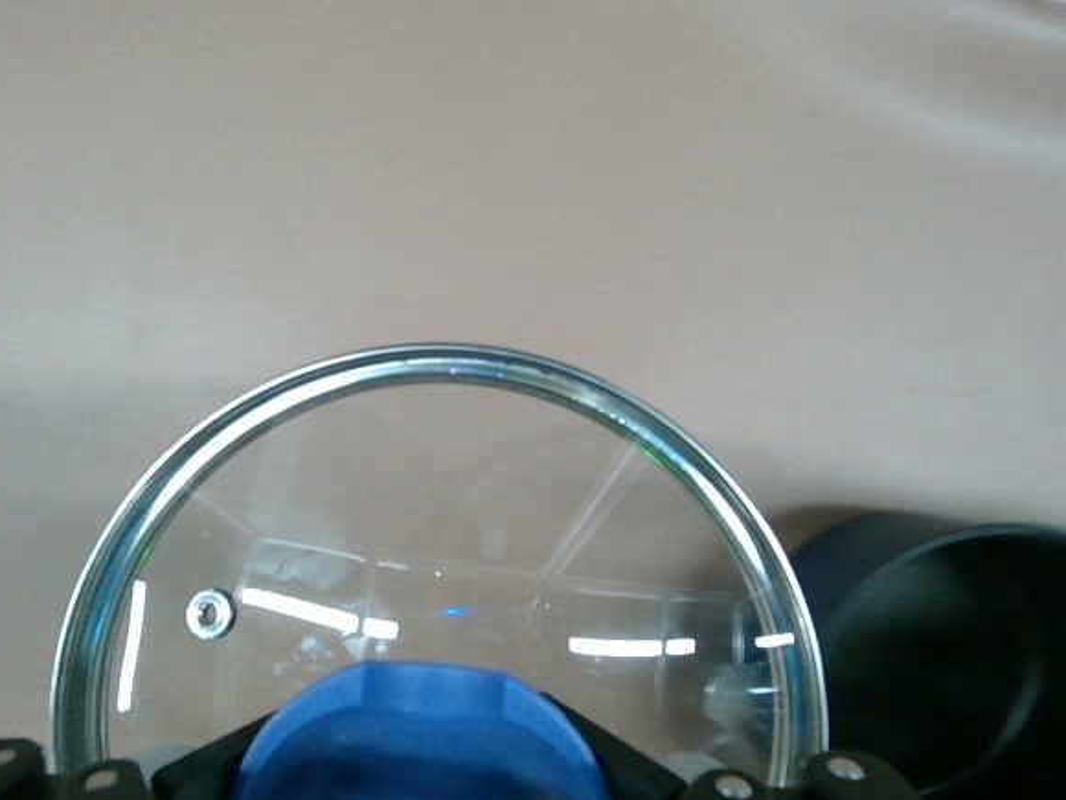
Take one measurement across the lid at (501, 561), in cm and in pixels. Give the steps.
Physical size ≈ 16.5 cm
Edges: (91, 553), (788, 567)
Apparent size = √((788 − 91)² + (567 − 553)²) = 697 px
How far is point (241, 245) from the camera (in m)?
0.36
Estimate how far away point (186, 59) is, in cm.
35.4
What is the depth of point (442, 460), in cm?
34.8
